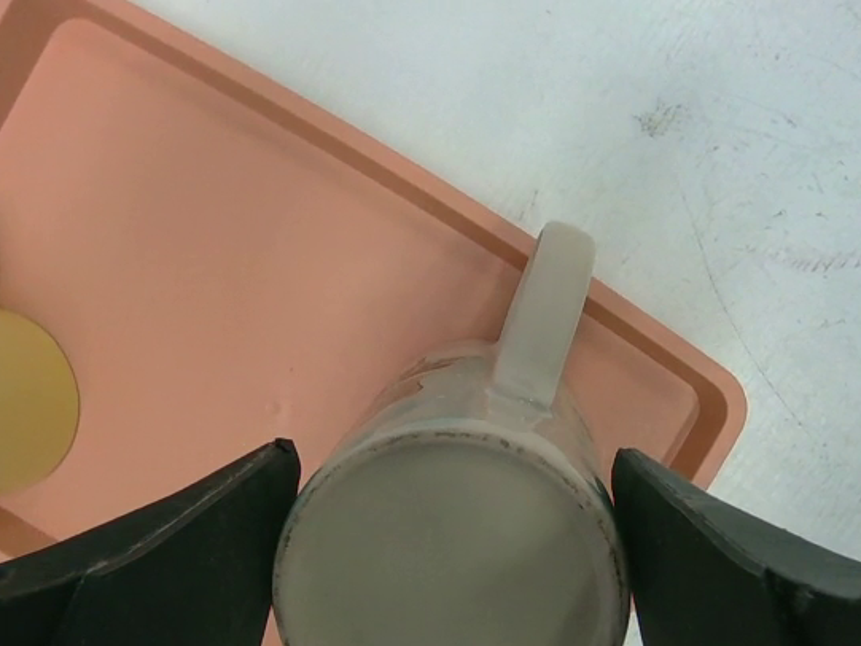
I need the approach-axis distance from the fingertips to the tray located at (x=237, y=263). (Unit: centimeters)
12.4
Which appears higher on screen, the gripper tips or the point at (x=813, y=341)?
The point at (x=813, y=341)
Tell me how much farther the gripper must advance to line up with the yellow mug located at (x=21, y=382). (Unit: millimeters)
72
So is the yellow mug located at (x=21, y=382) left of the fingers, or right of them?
left
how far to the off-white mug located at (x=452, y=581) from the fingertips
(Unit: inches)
1.5
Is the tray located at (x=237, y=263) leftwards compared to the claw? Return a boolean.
True
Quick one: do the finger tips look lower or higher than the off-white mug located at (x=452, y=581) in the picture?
Higher
